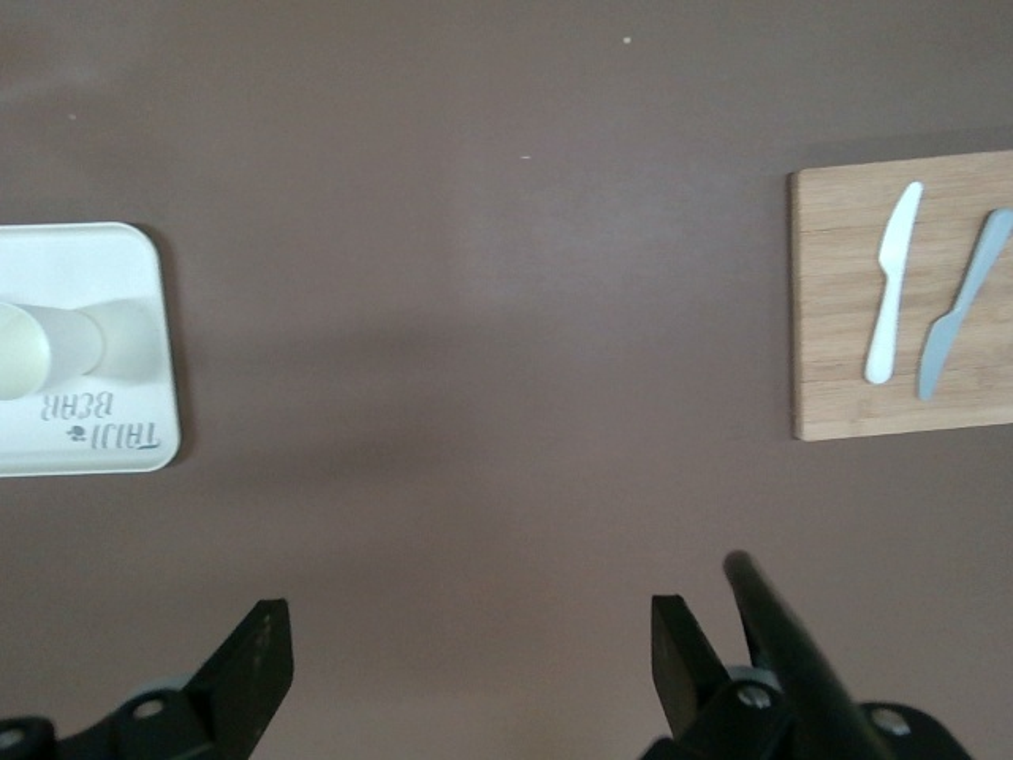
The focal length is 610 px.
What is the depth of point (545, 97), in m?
0.515
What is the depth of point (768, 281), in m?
0.542
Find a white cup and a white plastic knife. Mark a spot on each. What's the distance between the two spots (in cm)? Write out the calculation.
White cup: at (51, 347), depth ≈ 52.6 cm
White plastic knife: at (898, 230), depth ≈ 51.9 cm
Offset in the image plane ≈ 73.7 cm
Depth offset = 52.6 − 51.9 = 0.7 cm
Total distance = √(offset in the image plane² + depth offset²) = √(73.7² + 0.7²) = 73.7 cm
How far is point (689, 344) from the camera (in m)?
0.550
